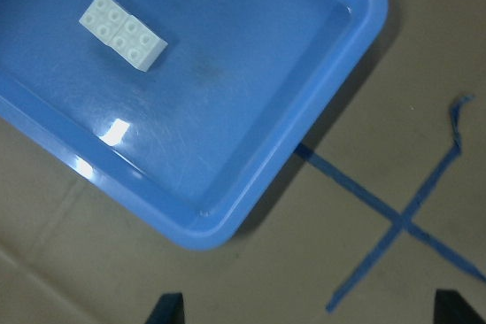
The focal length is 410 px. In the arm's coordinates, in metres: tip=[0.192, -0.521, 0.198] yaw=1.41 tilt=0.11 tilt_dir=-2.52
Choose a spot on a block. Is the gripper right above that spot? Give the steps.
Block: pixel (106, 19)
Spot straight below the gripper: (309, 217)
Offset right in the picture ≈ -0.166 m
Offset up in the picture ≈ 0.169 m
Picture right, in the arm's axes = (cos(yaw), sin(yaw)) = (cos(1.41), sin(1.41)) = (0.160, 0.987)
Picture up, in the arm's axes = (-sin(yaw), cos(yaw)) = (-0.987, 0.160)
Move = offset right * picture right + offset up * picture up = -0.166 * (0.160, 0.987) + 0.169 * (-0.987, 0.160) = (-0.193, -0.137) m
Goal = tip + move = (0.192, -0.521) + (-0.193, -0.137) = (-0.001, -0.658) m
Distance to move = sqrt((-0.193)^2 + (-0.137)^2) = 0.237 m
Lined up (within 0.02 m)? 0.237 >= 0.02, so no
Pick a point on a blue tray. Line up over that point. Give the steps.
Blue tray: pixel (267, 22)
Spot straight below the gripper: (309, 217)
Offset right in the picture ≈ -0.033 m
Offset up in the picture ≈ 0.168 m
Picture right, in the arm's axes = (cos(yaw), sin(yaw)) = (cos(1.41), sin(1.41)) = (0.160, 0.987)
Picture up, in the arm's axes = (-sin(yaw), cos(yaw)) = (-0.987, 0.160)
Move = offset right * picture right + offset up * picture up = -0.033 * (0.160, 0.987) + 0.168 * (-0.987, 0.160) = (-0.171, -0.006) m
Goal = tip + move = (0.192, -0.521) + (-0.171, -0.006) = (0.021, -0.527) m
Distance to move = sqrt((-0.171)^2 + (-0.006)^2) = 0.171 m
Lined up before the move (within 0.02 m)? 0.171 >= 0.02, so no
